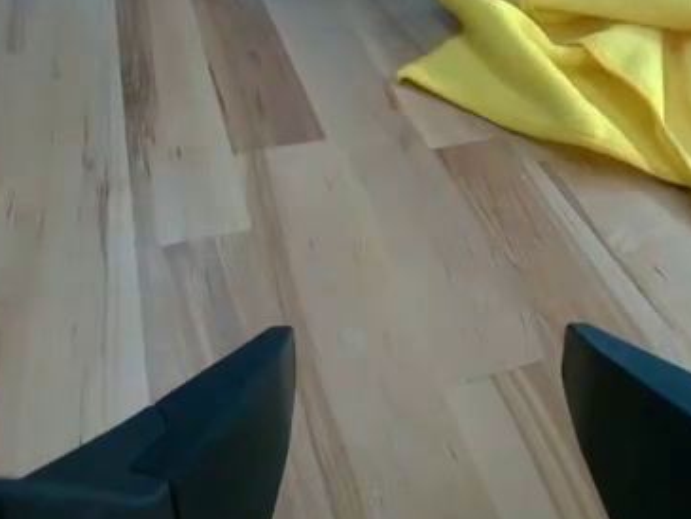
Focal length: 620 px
Prompt: Which is farther out, the spot at x=178, y=122 or the spot at x=436, y=12?
Response: That's the spot at x=436, y=12.

Prompt: Compute the norm of the vector from the spot at x=82, y=36 to the spot at x=610, y=319.
Response: roughly 0.309 m

Prompt: Taking 0.1 m as the threshold, is the spot at x=610, y=319 beyond it from the camera? Answer yes or no.
Response: Yes.

Prompt: how far away is the spot at x=16, y=305 from the camera in this shot
Response: About 0.215 m from the camera.

Prompt: I need to know: is the spot at x=546, y=124 over 0.1 m from the camera? Answer yes or no.
Response: Yes.

Prompt: which is nearer, the spot at x=82, y=36 or the spot at x=226, y=269
Response: Looks like the spot at x=226, y=269.

